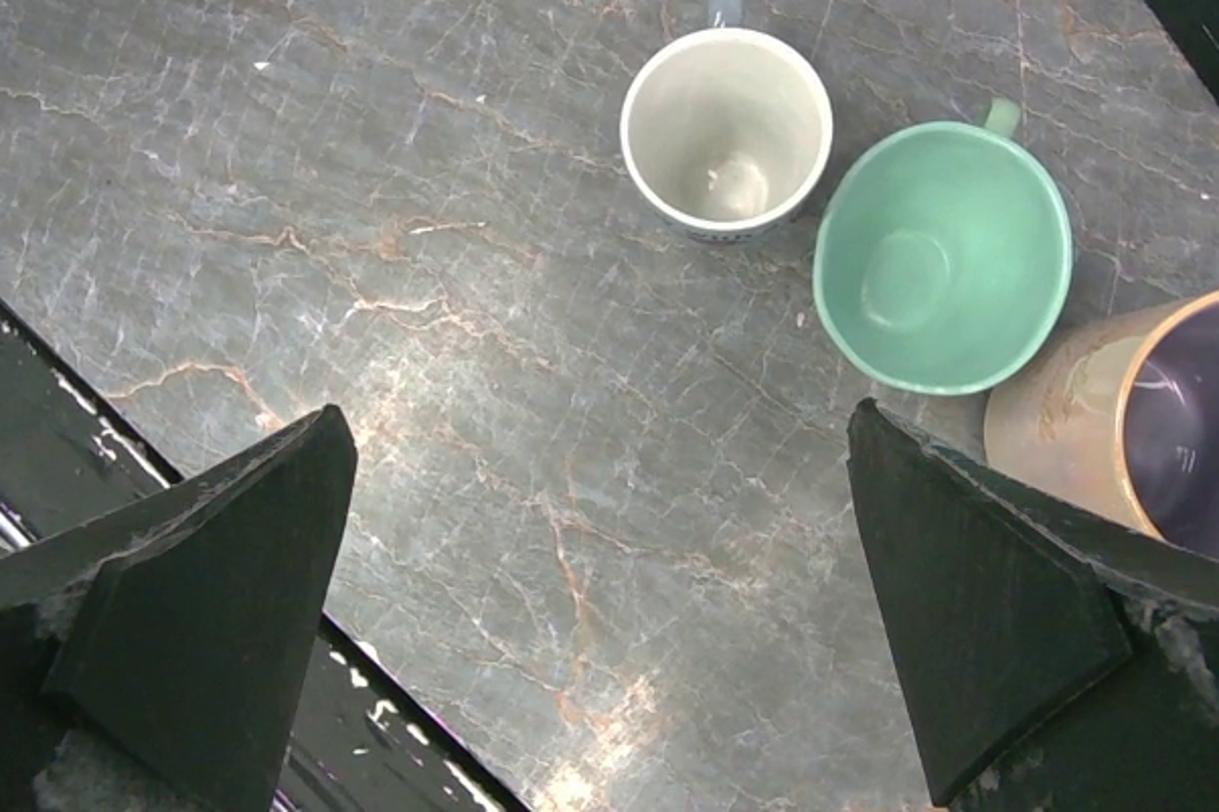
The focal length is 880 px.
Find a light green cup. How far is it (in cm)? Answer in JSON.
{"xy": [942, 250], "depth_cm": 35.4}
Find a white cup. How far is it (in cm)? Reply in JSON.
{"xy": [727, 108], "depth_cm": 32.2}
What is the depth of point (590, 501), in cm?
36.5
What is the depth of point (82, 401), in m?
0.391
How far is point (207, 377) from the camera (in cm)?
38.7
